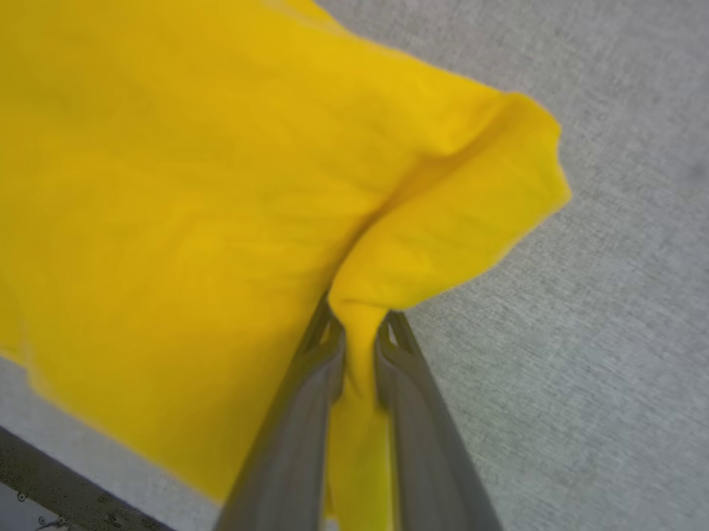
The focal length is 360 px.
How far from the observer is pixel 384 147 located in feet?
0.328

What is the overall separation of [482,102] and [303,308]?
77 millimetres

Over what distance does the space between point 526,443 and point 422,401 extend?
0.067m

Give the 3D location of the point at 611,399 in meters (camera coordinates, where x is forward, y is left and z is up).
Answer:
(0.109, -0.077, -0.040)

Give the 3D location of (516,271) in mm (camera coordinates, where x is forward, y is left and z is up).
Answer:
(107, -47, -2)

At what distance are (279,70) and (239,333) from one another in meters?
0.076

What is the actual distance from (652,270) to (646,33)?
0.070 m

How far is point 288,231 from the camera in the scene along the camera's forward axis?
0.343 feet

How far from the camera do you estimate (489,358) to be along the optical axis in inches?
4.31

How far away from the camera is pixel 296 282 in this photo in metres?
0.106

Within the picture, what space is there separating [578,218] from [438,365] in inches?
2.32

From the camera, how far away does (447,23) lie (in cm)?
10.5

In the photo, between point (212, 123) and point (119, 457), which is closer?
point (212, 123)

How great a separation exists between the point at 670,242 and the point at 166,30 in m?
0.157

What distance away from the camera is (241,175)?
0.340 feet

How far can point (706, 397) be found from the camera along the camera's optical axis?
0.108 meters

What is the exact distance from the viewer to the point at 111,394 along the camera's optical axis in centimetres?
11.6

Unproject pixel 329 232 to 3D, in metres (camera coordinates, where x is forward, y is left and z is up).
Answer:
(0.104, 0.007, 0.009)

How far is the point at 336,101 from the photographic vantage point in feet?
0.325
